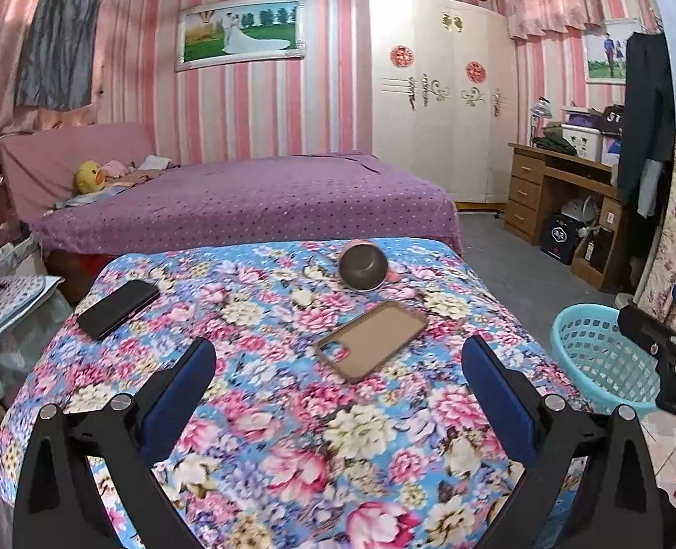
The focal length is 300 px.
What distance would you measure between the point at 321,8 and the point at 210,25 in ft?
3.771

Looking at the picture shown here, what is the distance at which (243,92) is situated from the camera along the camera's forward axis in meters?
2.485

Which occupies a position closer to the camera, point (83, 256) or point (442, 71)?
point (83, 256)

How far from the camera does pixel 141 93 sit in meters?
2.235

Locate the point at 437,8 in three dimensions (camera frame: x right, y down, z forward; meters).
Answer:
(0.923, -2.395, 1.810)

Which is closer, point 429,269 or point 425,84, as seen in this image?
point 429,269

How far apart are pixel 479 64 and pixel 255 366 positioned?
3070mm

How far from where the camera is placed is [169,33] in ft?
6.504

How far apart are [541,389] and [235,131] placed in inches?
122.94

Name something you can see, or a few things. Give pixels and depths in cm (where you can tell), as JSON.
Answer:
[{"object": "tipped metal bowl", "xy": [364, 265], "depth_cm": 49.7}, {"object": "wooden desk", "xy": [561, 194], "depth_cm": 175.6}, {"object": "black phone", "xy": [117, 309], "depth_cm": 37.9}, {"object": "basket", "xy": [594, 349]}, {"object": "brown phone case", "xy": [371, 338], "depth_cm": 36.9}, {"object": "purple bed", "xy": [249, 200], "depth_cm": 111.6}]

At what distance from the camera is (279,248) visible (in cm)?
58.0

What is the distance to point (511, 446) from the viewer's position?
6.5 cm

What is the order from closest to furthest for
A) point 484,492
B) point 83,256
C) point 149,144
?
point 484,492 → point 83,256 → point 149,144

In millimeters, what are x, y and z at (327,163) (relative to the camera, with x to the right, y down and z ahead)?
(-69, -747, 1937)

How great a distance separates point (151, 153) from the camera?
8.264 ft

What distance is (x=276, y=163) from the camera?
2.036 meters

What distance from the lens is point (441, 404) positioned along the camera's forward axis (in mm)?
276

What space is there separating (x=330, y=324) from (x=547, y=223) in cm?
213.9
